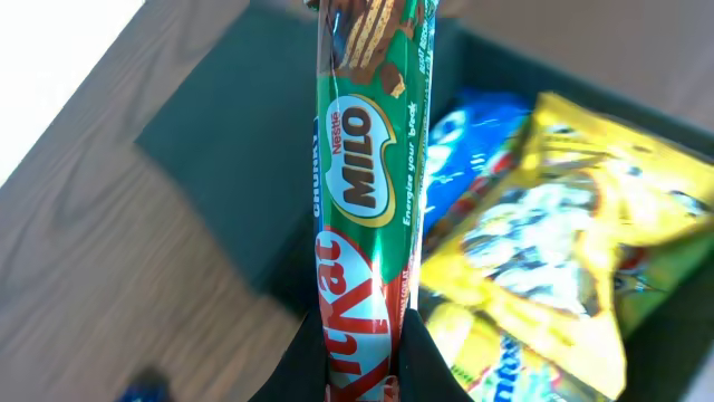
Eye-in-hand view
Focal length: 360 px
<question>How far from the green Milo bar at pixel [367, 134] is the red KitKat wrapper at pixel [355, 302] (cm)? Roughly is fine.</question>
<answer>3 cm.</answer>
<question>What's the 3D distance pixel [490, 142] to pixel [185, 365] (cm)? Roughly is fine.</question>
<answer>28 cm.</answer>
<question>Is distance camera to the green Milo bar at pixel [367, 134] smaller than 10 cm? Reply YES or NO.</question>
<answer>YES.</answer>
